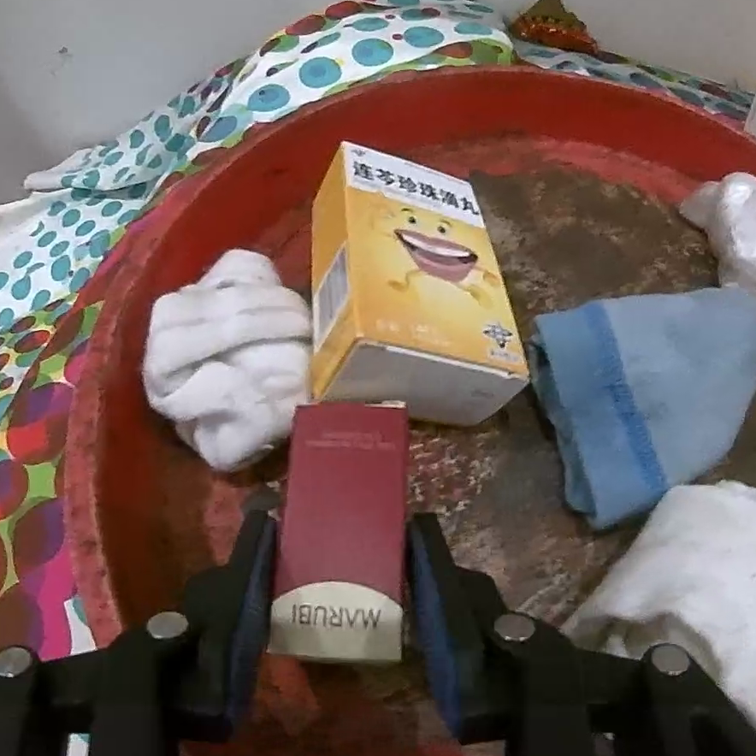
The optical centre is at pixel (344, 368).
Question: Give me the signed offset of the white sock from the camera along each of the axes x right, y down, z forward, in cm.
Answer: [-3.0, -0.5, 13.6]

